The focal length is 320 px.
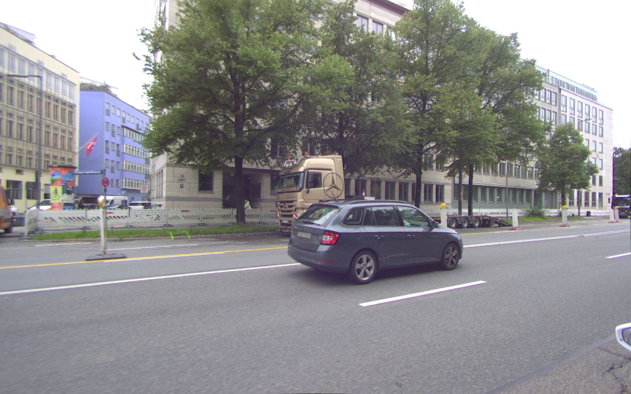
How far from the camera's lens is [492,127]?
23708 mm

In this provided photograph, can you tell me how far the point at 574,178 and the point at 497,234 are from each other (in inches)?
1340

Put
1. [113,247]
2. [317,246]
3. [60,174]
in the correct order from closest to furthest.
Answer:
[317,246]
[113,247]
[60,174]

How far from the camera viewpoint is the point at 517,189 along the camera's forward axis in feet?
159

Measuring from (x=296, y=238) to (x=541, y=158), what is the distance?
4712 centimetres

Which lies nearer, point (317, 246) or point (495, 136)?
point (317, 246)

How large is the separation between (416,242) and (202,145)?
56.0ft

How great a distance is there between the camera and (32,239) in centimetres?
1274

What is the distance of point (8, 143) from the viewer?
34.0m

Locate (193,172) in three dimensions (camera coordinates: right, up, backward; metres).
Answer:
(-9.15, 1.92, -23.73)

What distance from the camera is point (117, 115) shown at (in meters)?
53.8

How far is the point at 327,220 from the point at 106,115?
56.9 m

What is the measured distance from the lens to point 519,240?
12165 millimetres

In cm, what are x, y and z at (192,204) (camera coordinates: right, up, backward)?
(-920, -35, -2368)

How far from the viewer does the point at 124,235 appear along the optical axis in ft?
45.1

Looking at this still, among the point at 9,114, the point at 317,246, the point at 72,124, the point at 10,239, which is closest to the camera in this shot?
the point at 317,246

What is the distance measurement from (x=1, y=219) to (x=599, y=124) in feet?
278

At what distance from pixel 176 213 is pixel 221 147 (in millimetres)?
6906

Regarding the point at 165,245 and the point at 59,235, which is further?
the point at 59,235

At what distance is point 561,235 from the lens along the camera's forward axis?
1437 centimetres

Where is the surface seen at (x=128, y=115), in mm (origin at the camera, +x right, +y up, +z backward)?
(-33549, 14288, -57252)

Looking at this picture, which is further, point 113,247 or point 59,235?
point 59,235

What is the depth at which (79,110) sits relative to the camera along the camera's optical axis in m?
49.6
